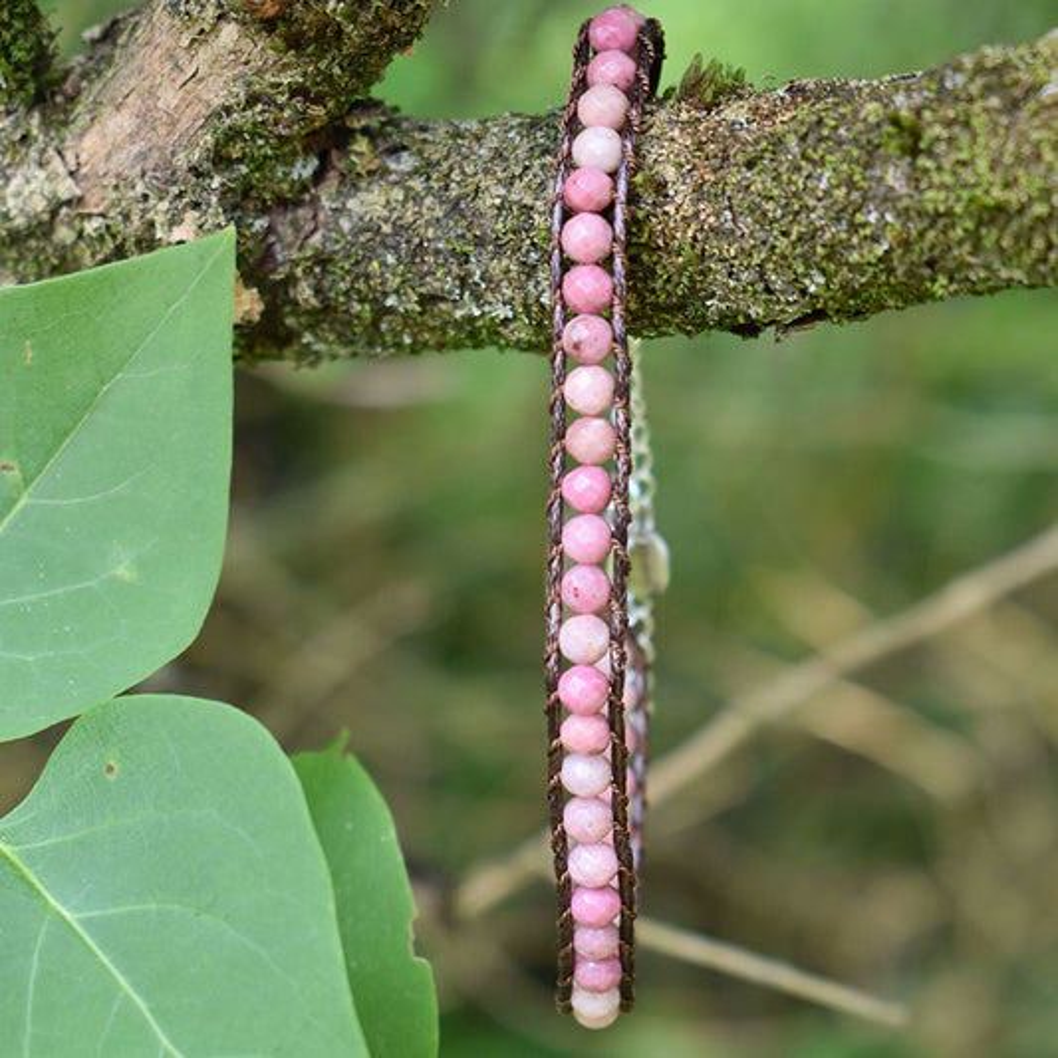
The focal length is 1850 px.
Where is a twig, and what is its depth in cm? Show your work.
Location: (767, 973)
Edges: (636, 927), (908, 1019)
Apparent span = √((908 - 636)² + (1019 - 927)²) = 287 px
Real span ≈ 3.0 cm
Depth = focal length · real span / apparent span = 1850 · 3.0 / 287 = 19.3 cm
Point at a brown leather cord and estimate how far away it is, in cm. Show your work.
Location: (616, 529)
Edges: (568, 1005), (584, 28)
Apparent span = √((584 - 568)² + (1005 - 28)²) = 977 px
Real span ≈ 8.1 cm
Depth = focal length · real span / apparent span = 1850 · 8.1 / 977 = 15.3 cm
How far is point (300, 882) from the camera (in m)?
0.133
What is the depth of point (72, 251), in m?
0.162
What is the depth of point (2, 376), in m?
0.143
